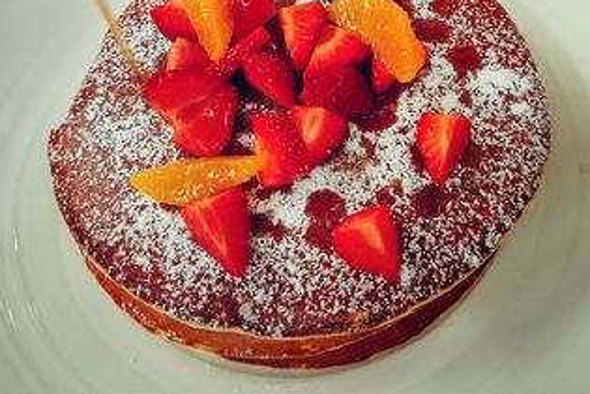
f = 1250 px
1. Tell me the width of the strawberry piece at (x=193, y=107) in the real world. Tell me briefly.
Width-wise, the strawberry piece at (x=193, y=107) comes in at 2.6 centimetres.
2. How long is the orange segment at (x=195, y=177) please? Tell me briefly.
The estimate for the length of the orange segment at (x=195, y=177) is 4.1 centimetres.
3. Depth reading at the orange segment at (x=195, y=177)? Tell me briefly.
Along the camera's viewing axis, the orange segment at (x=195, y=177) is 40.4 centimetres out.
